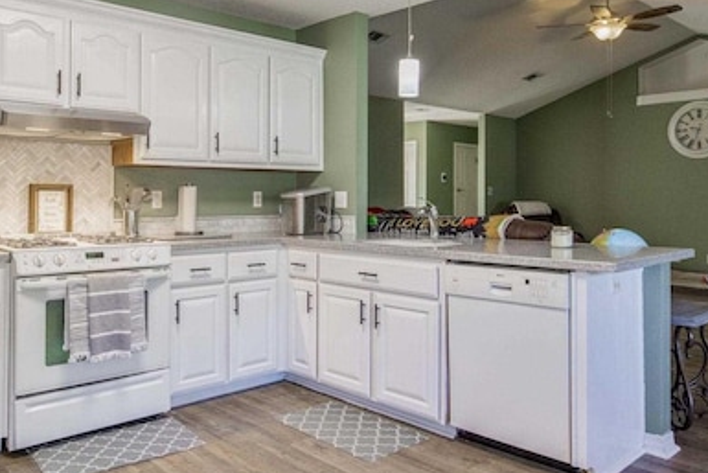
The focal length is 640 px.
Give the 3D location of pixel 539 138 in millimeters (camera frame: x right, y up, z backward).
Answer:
(2875, 1531, -10281)

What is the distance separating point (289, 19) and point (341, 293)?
202cm

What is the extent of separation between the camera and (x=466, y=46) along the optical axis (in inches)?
280

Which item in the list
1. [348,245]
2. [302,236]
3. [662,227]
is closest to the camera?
[348,245]

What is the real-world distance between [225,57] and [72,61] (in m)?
0.94

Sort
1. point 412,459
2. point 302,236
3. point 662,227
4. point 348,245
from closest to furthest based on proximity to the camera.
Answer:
point 412,459 → point 348,245 → point 302,236 → point 662,227

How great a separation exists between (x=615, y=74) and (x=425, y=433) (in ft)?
25.3

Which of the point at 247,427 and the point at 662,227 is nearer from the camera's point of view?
the point at 247,427

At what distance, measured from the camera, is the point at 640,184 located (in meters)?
9.06

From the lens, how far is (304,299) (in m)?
3.71

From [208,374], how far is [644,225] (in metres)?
7.41

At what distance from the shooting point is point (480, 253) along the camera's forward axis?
9.45ft

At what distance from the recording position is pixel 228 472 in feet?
8.69

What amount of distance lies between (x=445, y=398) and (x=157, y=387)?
142cm

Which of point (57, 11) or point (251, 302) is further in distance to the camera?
point (251, 302)

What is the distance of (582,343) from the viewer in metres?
2.56

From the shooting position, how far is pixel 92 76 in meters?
3.22

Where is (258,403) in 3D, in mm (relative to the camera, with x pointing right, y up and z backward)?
(-528, -911, -3510)

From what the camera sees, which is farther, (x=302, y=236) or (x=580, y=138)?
(x=580, y=138)

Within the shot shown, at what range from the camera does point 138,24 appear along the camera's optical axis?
11.1 feet

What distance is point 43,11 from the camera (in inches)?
119

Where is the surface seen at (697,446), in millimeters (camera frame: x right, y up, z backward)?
(1538, -941, -3062)

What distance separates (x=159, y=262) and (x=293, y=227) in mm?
1255
